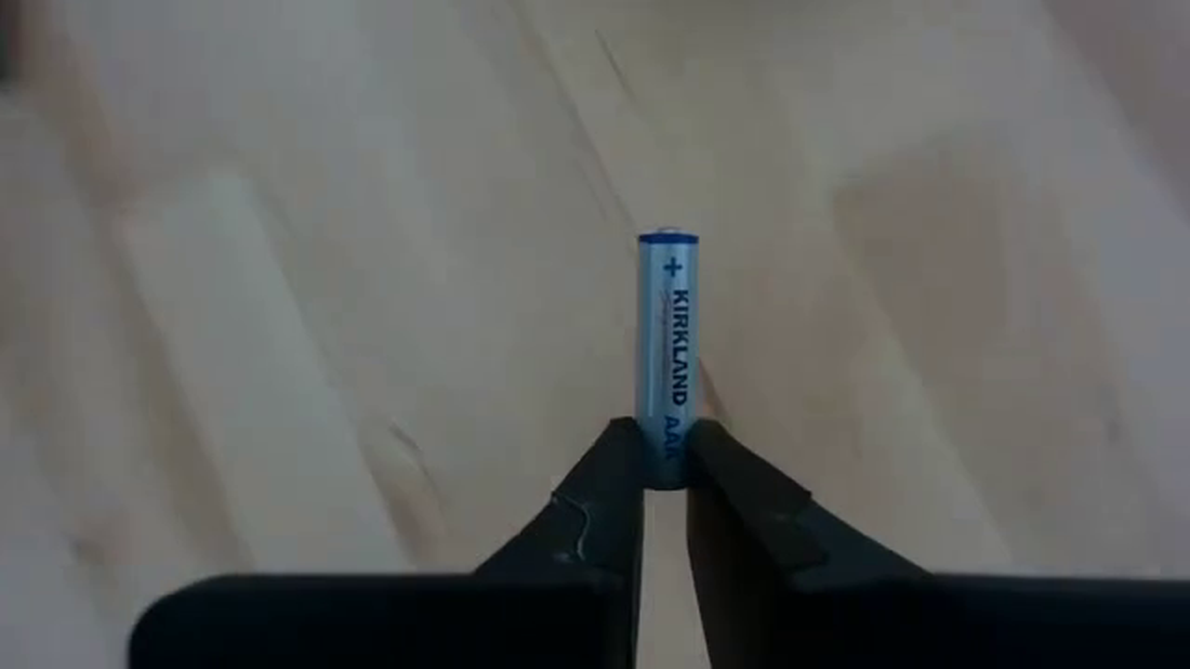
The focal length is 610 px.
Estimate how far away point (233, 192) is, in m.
0.169
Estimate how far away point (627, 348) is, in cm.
15.5
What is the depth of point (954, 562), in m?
0.145
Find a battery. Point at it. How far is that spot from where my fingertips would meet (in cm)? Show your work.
Where the fingertips would meet: pixel (659, 440), depth ≈ 10.9 cm
Battery: pixel (666, 279), depth ≈ 10.1 cm
Forward = object depth − fingertip depth = 10.1 − 10.9 = -0.8 cm
Right of the fingertips ≈ 0.0 cm
Down from the fingertips ≈ -2.8 cm
Total distance = √(forward² + right² + down²) = √((-0.8)² + 0.0² + (-2.8)²) = 2.9 cm
